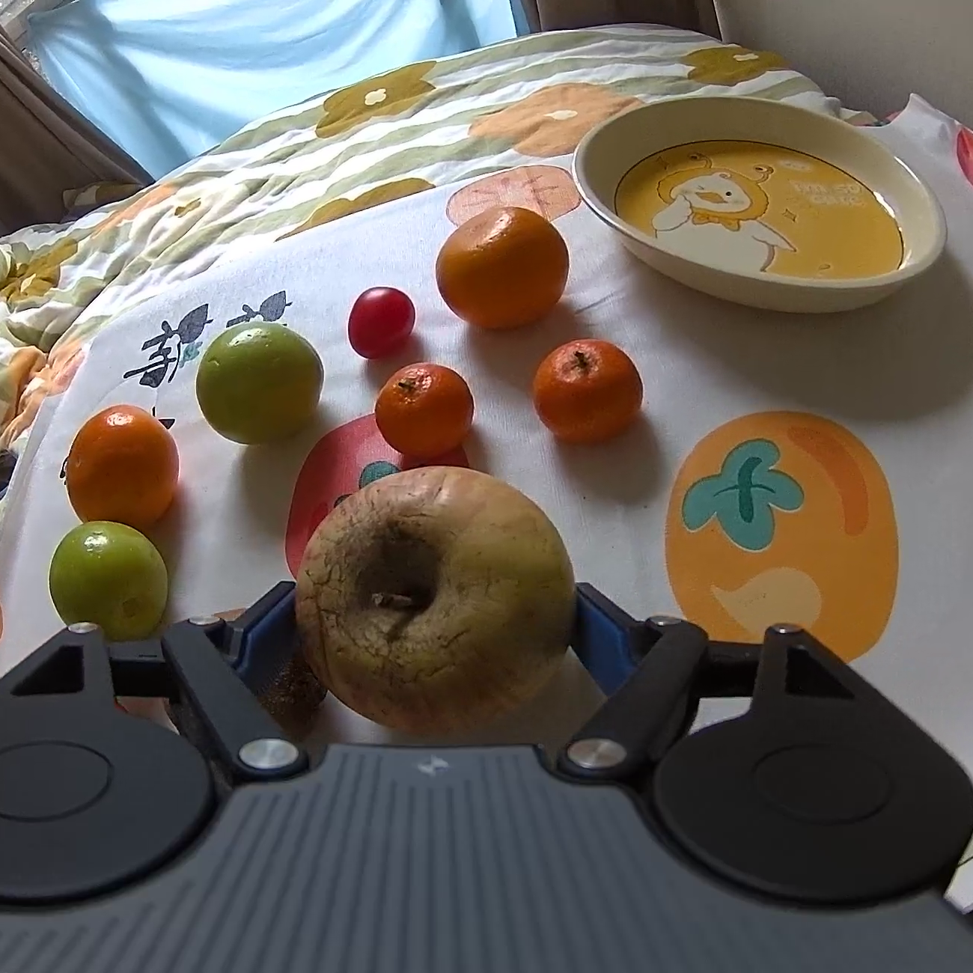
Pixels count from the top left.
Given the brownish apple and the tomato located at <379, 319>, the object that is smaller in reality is the tomato.
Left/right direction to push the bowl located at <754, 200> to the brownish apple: left.
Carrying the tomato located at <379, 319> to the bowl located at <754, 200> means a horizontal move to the right in the frame.
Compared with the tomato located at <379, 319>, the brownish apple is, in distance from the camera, closer.
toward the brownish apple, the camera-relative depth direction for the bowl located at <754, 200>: closer
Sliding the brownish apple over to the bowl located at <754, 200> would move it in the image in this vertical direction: up.
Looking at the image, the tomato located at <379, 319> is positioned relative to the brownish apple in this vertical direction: up.
